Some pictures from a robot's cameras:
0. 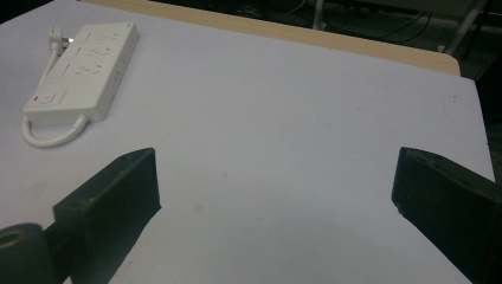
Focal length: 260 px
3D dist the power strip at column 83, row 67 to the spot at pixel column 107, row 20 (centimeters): 22
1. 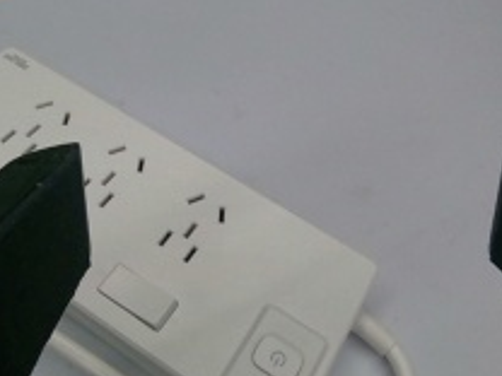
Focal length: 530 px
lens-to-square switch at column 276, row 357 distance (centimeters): 20
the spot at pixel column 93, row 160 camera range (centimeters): 24
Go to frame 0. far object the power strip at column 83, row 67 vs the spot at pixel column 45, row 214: power strip at column 83, row 67
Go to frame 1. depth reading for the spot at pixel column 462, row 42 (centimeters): 35
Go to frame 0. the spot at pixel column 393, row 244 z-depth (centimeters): 21
